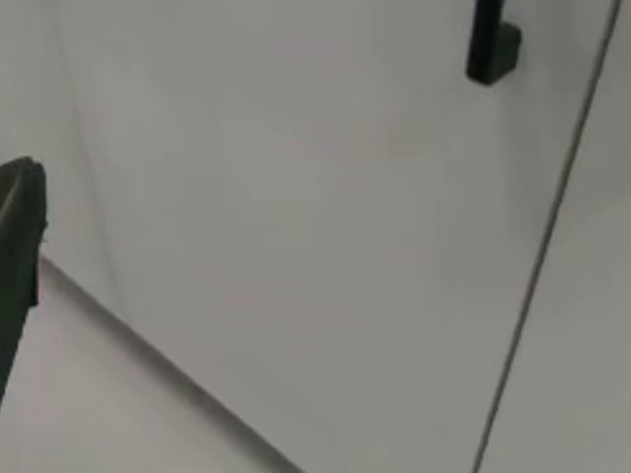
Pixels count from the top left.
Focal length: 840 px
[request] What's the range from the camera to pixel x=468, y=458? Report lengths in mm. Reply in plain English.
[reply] Roughly 541 mm from the viewpoint.
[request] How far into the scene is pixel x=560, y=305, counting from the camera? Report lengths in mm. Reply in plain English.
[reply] About 406 mm from the camera.
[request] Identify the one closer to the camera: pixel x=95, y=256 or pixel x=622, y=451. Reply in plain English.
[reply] Pixel x=622, y=451 is nearer.
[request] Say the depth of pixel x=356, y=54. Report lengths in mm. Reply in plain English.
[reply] Its depth is about 409 mm.
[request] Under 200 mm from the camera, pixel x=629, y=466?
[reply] No.
